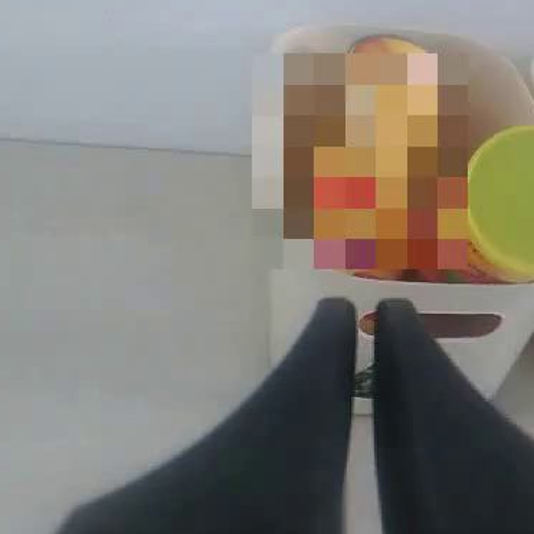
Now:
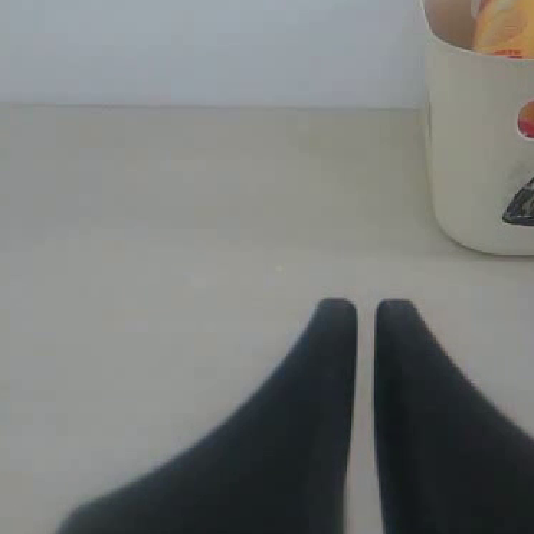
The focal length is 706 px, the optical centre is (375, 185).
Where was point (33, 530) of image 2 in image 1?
out of view
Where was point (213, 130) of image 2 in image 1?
[23, 188]
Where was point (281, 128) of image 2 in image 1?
[108, 188]
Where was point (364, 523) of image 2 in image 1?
out of view
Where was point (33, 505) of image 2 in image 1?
out of view
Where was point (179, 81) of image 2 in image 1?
out of view
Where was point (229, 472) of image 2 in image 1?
on the gripper
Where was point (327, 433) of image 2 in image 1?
on the gripper
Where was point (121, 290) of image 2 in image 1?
out of view
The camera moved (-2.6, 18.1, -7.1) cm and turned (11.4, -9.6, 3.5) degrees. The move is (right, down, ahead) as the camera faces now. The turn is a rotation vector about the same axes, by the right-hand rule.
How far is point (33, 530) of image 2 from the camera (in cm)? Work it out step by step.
Match in image 1: out of view, so can't triangulate
Depth ≈ 31.0 cm
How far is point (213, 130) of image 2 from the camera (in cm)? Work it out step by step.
Match in image 1: (23, 188)
Lens distortion: small
Corrected for the turn = (23, 188) rotated by (-11.4, 9.6, -3.5) degrees = (160, 343)
Shift in y = 343 − 130 = 213 px
Pixels from centre = 343 − 185 = 158 px
Depth = (focal length × move down − pixels from centre × move ahead) ÷ shift = (706 × 18.1 − 158 × (-7.1)) ÷ 213 = (12778.6 − (-1121.8)) ÷ 213 = 13900.4 ÷ 213 = 65.3 cm
